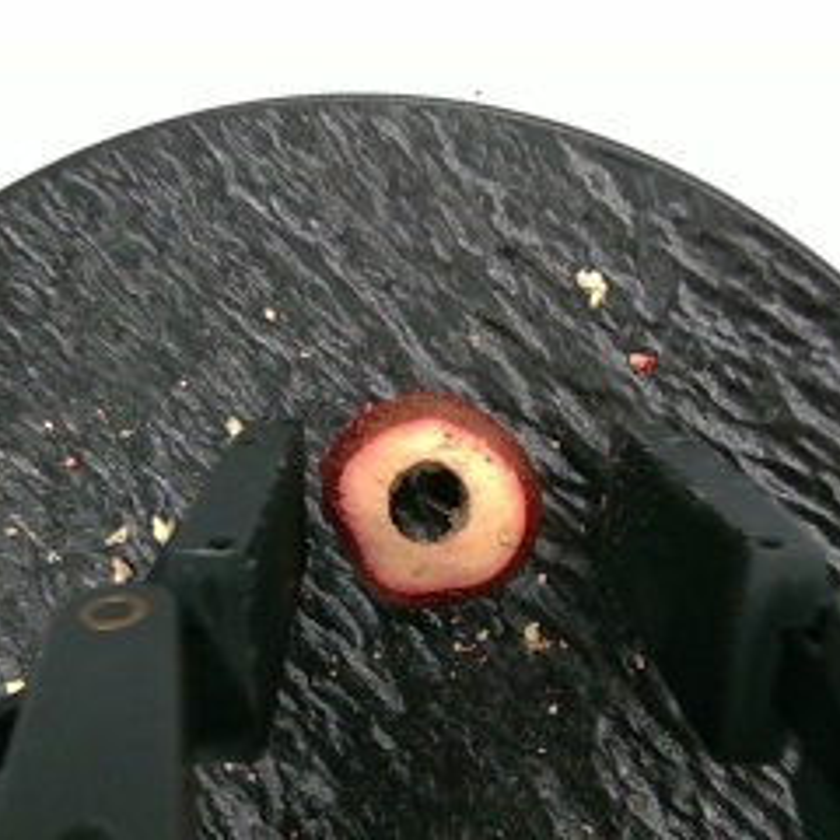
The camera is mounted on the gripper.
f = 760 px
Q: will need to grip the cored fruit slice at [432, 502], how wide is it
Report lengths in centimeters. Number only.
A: 2.7
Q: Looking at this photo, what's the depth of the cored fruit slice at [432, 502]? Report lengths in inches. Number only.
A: 4.1
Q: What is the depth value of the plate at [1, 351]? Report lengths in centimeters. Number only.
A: 12.3
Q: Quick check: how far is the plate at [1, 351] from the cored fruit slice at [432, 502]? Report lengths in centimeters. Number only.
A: 7.4
